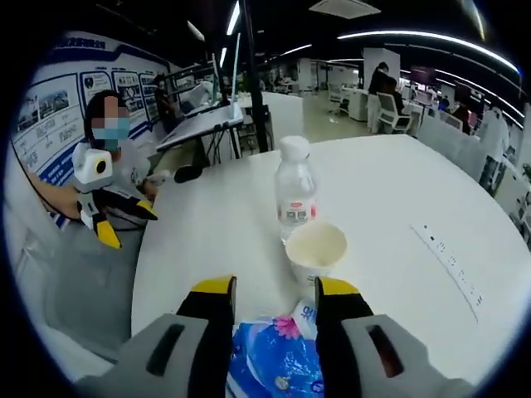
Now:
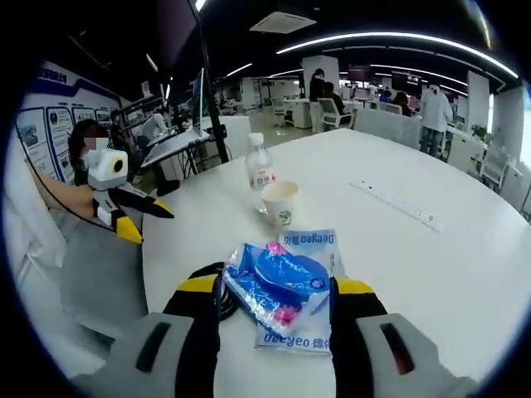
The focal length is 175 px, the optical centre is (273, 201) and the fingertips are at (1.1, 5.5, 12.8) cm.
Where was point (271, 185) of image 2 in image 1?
[306, 228]
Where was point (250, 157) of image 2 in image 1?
[285, 171]
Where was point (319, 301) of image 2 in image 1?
out of view
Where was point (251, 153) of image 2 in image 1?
[287, 166]
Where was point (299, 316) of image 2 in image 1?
out of view
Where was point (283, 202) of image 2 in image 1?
[315, 269]
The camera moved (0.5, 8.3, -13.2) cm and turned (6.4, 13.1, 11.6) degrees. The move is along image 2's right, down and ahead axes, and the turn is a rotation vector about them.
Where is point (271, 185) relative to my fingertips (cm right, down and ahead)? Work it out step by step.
In image 1: (306, 228)
Lens distortion: small
Corrected for the turn = (306, 228) rotated by (-6.4, -13.1, -11.6) degrees = (273, 244)
Disparity in y = 244 - 185 = 59 px
Pixels from centre = 244 - 201 = 43 px
Depth = (focal length · move down - pixels from centre · move ahead) / disparity = (175 · 8.3 - 43 · (-13.2)) / 59 = (1452.5 - (-567.6)) / 59 = 2020.1 / 59 = 34.2 cm
Right of the camera = (x - centre x) · depth / focal length = (271 - 273) · 34.2 / 175 = -0.4 cm
Down from the camera = (y - centre y) · depth / focal length = (185 - 201) · 34.2 / 175 = -3.1 cm
From the fingertips = (right, down, depth) - fingertips = (-0.4, -3.1, 34.2) - (1.1, 5.5, 12.8) = (-1.5, -8.6, 21.4) cm
Would closing now pinch that exact spot? no
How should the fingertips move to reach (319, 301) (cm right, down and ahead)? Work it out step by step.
In image 1: out of view, so can't triangulate
Depth by eye ≈ 18.9 cm
Right of the camera ≈ 5.7 cm
Down from the camera ≈ 12.6 cm
From the fingertips = (right, down, depth) - fingertips = (5.7, 12.6, 18.9) - (1.1, 5.5, 12.8) = (4.6, 7.1, 6.1) cm
Would closing now pinch that exact spot? no
